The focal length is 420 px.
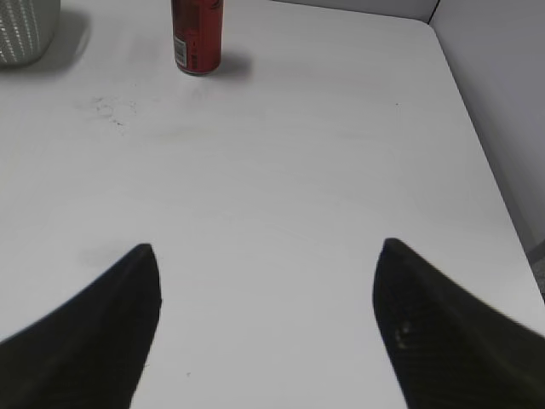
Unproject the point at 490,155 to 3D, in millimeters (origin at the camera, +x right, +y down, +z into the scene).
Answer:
(265, -41, 518)

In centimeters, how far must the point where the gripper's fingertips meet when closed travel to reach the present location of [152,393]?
21.8

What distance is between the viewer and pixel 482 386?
6.7 cm

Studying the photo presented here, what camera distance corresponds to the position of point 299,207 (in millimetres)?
401

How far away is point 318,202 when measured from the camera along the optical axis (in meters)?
0.408

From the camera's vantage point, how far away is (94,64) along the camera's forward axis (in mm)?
488

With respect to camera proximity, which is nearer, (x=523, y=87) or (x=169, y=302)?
(x=169, y=302)

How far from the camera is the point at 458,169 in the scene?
1.515 ft

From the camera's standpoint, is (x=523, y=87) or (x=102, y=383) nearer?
(x=102, y=383)

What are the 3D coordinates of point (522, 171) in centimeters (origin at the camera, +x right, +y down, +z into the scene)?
(27.6, -1.9, 46.8)

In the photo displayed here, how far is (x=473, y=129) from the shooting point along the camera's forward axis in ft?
1.666

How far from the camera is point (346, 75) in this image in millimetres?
540

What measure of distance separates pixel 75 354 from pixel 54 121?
41.4 cm

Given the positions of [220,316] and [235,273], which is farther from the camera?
[235,273]

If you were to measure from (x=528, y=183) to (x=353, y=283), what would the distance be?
0.247 meters

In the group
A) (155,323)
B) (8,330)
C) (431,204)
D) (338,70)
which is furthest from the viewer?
(338,70)

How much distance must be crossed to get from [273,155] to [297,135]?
43 millimetres

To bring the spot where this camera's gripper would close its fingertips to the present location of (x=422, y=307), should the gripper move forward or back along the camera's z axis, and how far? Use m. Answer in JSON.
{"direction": "back", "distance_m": 0.030}

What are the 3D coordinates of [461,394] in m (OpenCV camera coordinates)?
(0.033, 0.037, 0.075)

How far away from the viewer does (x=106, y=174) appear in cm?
39.5

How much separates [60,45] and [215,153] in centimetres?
24.6

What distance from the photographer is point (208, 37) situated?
0.469 meters

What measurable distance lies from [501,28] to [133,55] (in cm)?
44.5

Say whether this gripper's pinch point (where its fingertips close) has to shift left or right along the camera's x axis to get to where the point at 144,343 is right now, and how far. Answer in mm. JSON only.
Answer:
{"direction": "left", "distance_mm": 32}

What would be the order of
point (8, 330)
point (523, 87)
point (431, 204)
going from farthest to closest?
point (523, 87) > point (431, 204) > point (8, 330)

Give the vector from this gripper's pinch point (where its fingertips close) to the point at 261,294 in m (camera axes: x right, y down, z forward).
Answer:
(-0.009, 0.061, 0.221)

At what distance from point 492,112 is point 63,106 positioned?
49.5 centimetres
